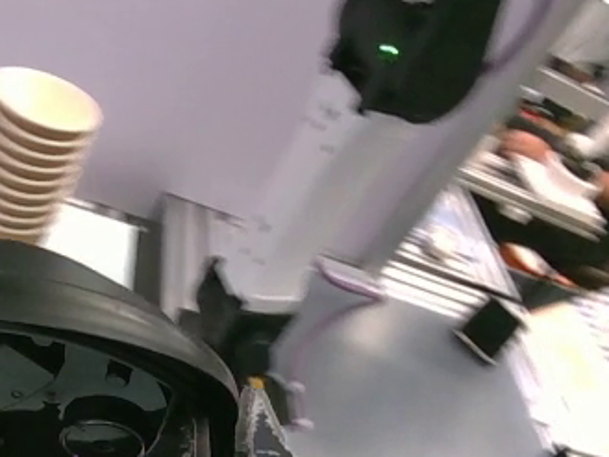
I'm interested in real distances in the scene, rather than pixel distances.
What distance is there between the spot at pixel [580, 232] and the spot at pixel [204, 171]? 94.5 centimetres.
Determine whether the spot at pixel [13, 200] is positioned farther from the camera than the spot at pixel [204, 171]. Nope.
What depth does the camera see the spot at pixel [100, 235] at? 80.6 centimetres.
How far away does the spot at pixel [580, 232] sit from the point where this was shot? 155.7 centimetres.
